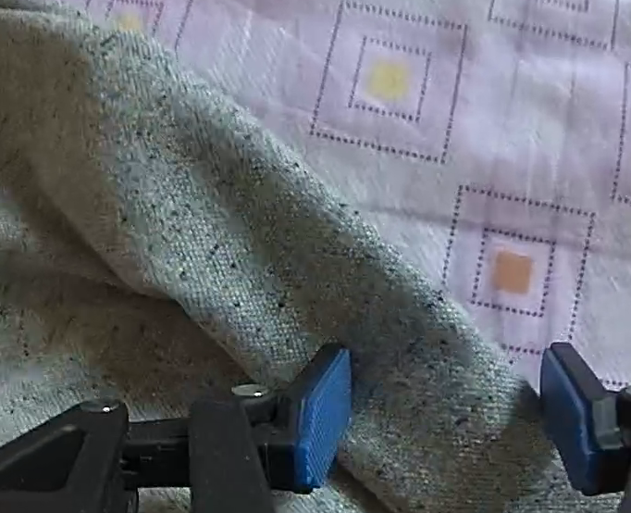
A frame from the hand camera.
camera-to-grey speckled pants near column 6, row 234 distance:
167 mm
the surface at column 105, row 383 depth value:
164 mm
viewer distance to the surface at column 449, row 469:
150 mm
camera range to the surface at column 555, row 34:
169 mm
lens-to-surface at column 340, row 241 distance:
152 mm
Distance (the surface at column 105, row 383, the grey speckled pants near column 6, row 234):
46 mm
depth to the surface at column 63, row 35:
162 mm
